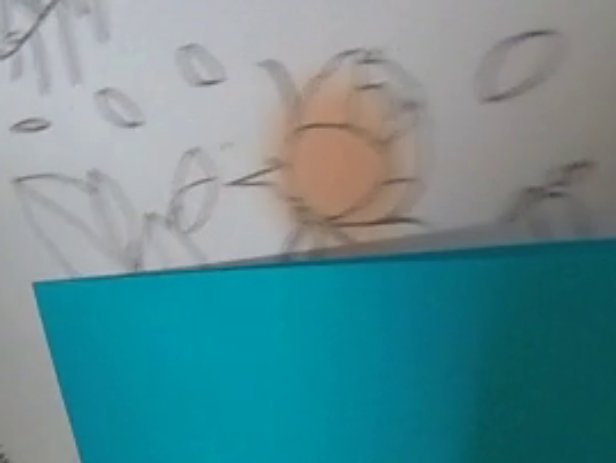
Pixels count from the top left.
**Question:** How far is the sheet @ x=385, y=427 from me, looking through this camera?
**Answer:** About 9.5 centimetres from the camera.

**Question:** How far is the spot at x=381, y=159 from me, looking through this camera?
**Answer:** About 8.8 centimetres from the camera.

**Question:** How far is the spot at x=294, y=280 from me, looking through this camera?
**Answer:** About 10.0 centimetres from the camera.

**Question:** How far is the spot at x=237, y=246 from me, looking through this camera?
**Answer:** About 10.5 centimetres from the camera.

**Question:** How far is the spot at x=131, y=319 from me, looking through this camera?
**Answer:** About 12.1 centimetres from the camera.

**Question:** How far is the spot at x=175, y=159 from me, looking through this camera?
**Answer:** About 10.9 centimetres from the camera.

